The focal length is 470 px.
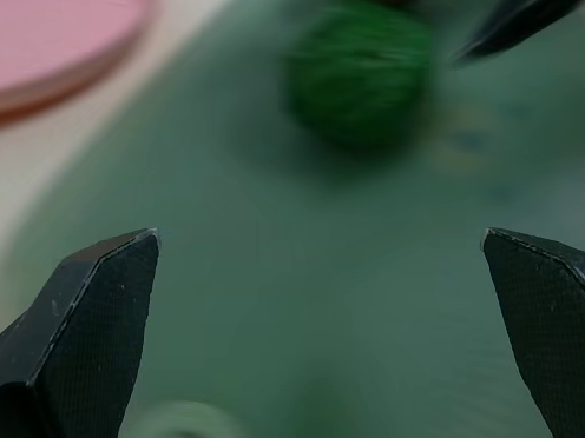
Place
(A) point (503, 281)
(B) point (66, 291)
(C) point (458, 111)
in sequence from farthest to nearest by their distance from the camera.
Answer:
(C) point (458, 111) → (A) point (503, 281) → (B) point (66, 291)

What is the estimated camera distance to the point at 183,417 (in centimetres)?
13.4

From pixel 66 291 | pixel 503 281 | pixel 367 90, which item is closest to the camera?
pixel 66 291

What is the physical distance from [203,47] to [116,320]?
0.687 ft

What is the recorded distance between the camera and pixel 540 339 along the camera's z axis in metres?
0.081

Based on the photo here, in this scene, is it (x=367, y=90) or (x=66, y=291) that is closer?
(x=66, y=291)

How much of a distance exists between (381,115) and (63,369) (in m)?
0.139

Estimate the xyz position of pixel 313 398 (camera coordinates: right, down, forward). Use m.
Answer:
(0.006, 0.052, 0.136)

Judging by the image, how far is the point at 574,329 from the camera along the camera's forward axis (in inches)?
2.84

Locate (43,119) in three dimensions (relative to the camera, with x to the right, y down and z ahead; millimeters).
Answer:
(-124, -50, 225)

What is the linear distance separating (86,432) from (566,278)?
76 mm

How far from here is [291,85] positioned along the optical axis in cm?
17.6

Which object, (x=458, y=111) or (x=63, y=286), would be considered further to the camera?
(x=458, y=111)

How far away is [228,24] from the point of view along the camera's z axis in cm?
26.4

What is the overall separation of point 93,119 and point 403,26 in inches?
5.88

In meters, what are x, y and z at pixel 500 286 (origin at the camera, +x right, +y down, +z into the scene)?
(0.043, 0.014, 0.097)

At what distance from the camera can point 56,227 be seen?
179 mm

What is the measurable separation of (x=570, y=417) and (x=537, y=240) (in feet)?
0.103

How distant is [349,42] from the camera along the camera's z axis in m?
0.163

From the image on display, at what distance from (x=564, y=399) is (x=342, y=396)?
0.234ft

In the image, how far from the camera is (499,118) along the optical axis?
0.208 m

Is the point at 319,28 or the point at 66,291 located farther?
the point at 319,28

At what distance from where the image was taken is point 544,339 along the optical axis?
81 mm
